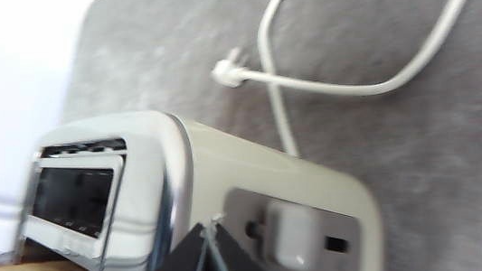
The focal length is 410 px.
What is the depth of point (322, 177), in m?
0.24
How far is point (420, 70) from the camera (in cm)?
28.4
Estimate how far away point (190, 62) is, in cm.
54.0
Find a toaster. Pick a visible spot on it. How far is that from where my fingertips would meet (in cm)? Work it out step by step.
Where the fingertips would meet: pixel (214, 230), depth ≈ 13.4 cm
Toaster: pixel (120, 184), depth ≈ 20.6 cm
Ahead = object depth − fingertip depth = 20.6 − 13.4 = 7.2 cm
Right of the fingertips ≈ -4.8 cm
Down from the fingertips ≈ -0.9 cm
Total distance = √(ahead² + right² + down²) = √(7.2² + (-4.8)² + (-0.9)²) = 8.7 cm
